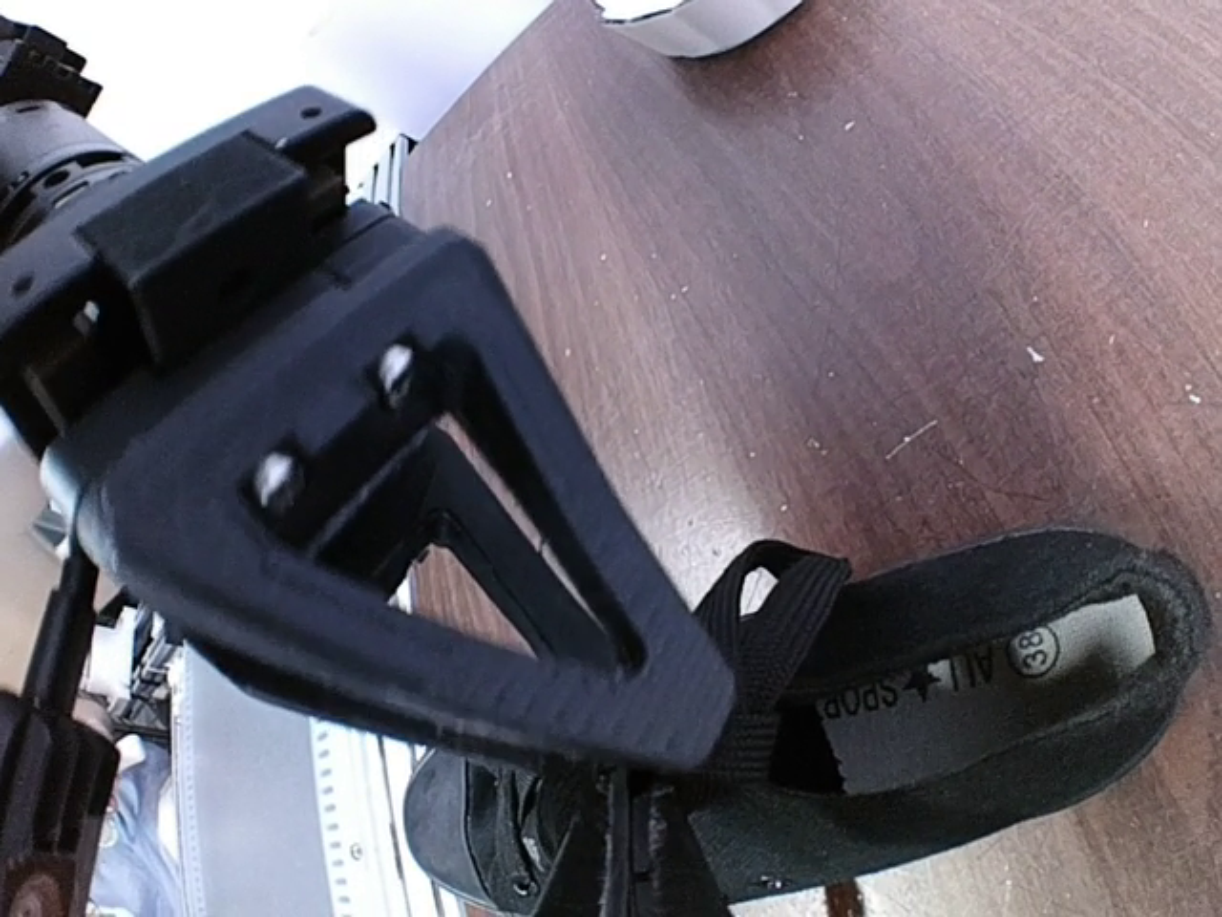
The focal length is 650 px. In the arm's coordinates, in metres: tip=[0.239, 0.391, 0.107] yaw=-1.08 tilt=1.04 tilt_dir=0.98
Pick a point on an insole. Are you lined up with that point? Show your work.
Insole: pixel (909, 726)
Going straight down, the gripper lands at: (716, 790)
Gap right in the picture ≈ 0.024 m
Gap up in the picture ≈ 0.010 m
Picture right, in the arm's axes = (cos(yaw), sin(yaw)) = (cos(-1.08), sin(-1.08)) = (0.471, -0.882)
Picture up, in the arm's axes = (-sin(yaw), cos(yaw)) = (0.882, 0.471)
Move = gap right × picture right + gap up × picture up = 0.024 × (0.471, -0.882) + 0.010 × (0.882, 0.471) = (0.020, -0.016) m
Goal = tip + move = (0.239, 0.391) + (0.020, -0.016) = (0.259, 0.375) m
Length of the move = √(0.020² + (-0.016)²) = 0.026 m
Lined up (within 0.02 m)? 0.026 ≥ 0.02, so no
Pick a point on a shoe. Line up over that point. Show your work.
Shoe: pixel (940, 702)
Going straight down, the gripper lands at: (716, 790)
Gap right in the picture ≈ 0.033 m
Gap up in the picture ≈ 0.014 m
Picture right, in the arm's axes = (cos(yaw), sin(yaw)) = (cos(-1.08), sin(-1.08)) = (0.471, -0.882)
Picture up, in the arm's axes = (-sin(yaw), cos(yaw)) = (0.882, 0.471)
Move = gap right × picture right + gap up × picture up = 0.033 × (0.471, -0.882) + 0.014 × (0.882, 0.471) = (0.028, -0.023) m
Goal = tip + move = (0.239, 0.391) + (0.028, -0.023) = (0.267, 0.368) m
Length of the move = √(0.028² + (-0.023)²) = 0.036 m
Lined up before the move (within 0.02 m)? 0.036 ≥ 0.02, so no
